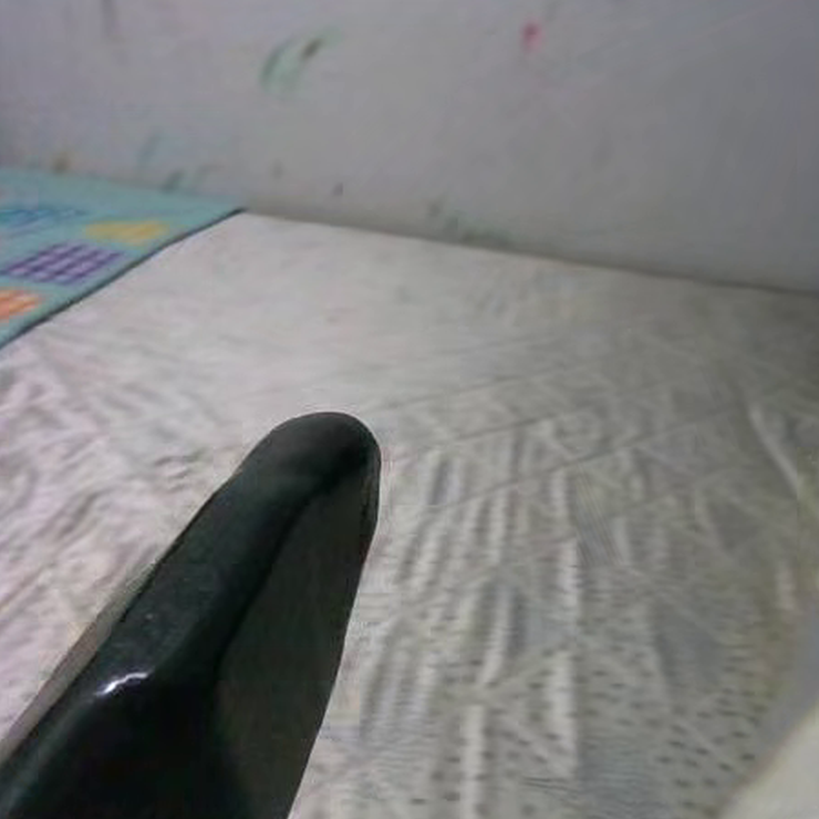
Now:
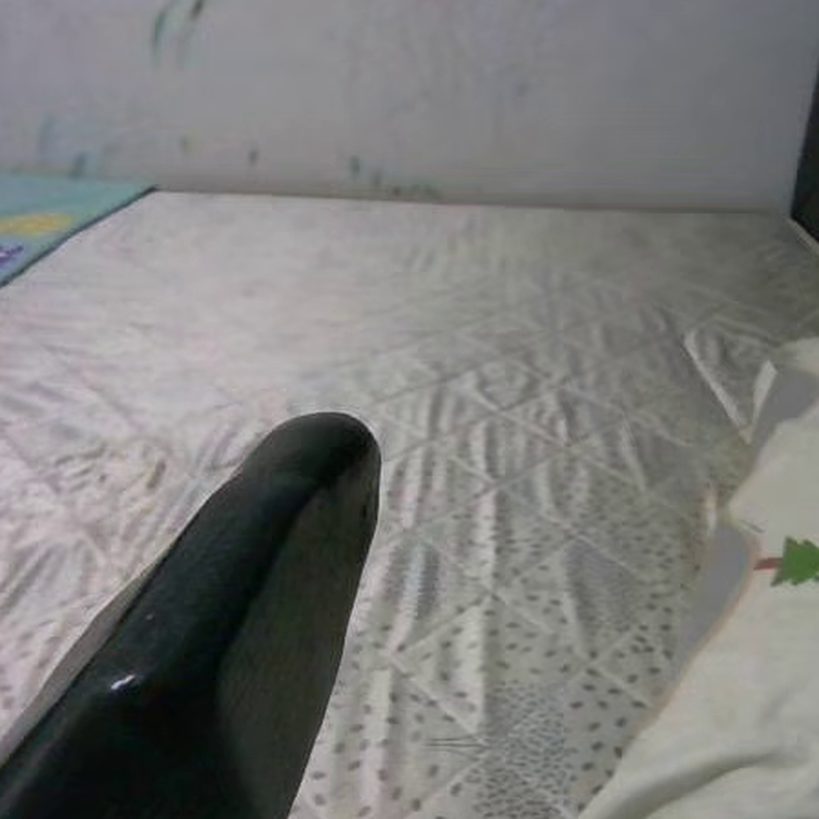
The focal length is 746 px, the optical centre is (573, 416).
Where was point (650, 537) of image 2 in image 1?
[728, 601]
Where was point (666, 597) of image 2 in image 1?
[746, 662]
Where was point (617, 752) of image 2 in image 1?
[709, 812]
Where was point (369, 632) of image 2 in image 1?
[460, 664]
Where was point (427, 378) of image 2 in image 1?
[506, 421]
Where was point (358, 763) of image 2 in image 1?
[456, 794]
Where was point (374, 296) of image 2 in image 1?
[453, 336]
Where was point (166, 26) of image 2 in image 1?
[279, 62]
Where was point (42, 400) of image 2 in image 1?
[141, 401]
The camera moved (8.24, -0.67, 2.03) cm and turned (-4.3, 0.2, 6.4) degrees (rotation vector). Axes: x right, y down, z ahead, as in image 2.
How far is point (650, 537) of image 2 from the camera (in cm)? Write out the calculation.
Same point in image 1: (728, 601)
Lens distortion: small
Corrected for the turn = (728, 601) rotated by (4.3, -0.2, -6.4) degrees = (739, 525)
Disparity in x = 739 - 650 = 89 px
Pixels from centre = 739 - 573 = 166 px
Depth = (focal length × move right - pixels from centre × move ahead) / disparity = (746 × 8.24 - 166 × 2.03) / 89 = (6147.04 - 336.98) / 89 = 5810.06 / 89 = 65.3 cm
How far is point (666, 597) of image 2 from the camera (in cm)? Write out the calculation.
Same point in image 1: (746, 662)
Lens distortion: small
Corrected for the turn = (746, 662) rotated by (4.3, -0.2, -6.4) degrees = (762, 581)
Disparity in x = 762 - 666 = 96 px
Pixels from centre = 762 - 573 = 189 px
Depth = (focal length × move right - pixels from centre × move ahead) / disparity = (746 × 8.24 - 189 × 2.03) / 96 = (6147.04 - 383.67) / 96 = 5763.37 / 96 = 60.0 cm
